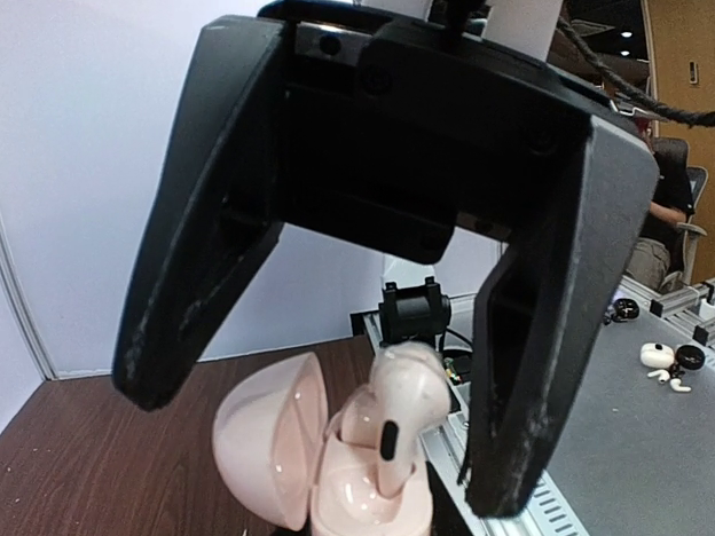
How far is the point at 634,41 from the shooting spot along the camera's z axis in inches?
102.09

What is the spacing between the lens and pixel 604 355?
0.482m

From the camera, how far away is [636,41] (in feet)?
8.420

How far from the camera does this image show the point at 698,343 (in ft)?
1.439

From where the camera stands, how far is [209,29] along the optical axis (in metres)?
0.067

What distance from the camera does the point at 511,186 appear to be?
99 mm

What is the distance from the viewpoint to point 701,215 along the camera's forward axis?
1.485 metres

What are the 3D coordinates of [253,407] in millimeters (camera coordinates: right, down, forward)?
(-18, 23, 61)

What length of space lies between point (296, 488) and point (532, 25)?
0.390 ft

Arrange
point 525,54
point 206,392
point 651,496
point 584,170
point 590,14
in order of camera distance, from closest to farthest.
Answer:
point 584,170, point 525,54, point 651,496, point 206,392, point 590,14

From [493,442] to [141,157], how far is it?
2.262ft

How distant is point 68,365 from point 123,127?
0.524m

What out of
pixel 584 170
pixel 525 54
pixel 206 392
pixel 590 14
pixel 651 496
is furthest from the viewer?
pixel 590 14

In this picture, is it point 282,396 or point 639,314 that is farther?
point 639,314

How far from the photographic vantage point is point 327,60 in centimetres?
8.6

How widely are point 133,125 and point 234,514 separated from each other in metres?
0.608

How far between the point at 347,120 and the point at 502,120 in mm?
40

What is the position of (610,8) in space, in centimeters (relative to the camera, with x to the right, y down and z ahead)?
(247.2, -260.5, 266.0)

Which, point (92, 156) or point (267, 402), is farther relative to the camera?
point (92, 156)

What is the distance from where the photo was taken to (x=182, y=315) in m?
0.064

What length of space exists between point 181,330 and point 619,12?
437.4cm

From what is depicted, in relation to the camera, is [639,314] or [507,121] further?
[639,314]

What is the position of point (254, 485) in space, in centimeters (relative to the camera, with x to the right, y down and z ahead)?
(-1.6, 3.3, 5.0)
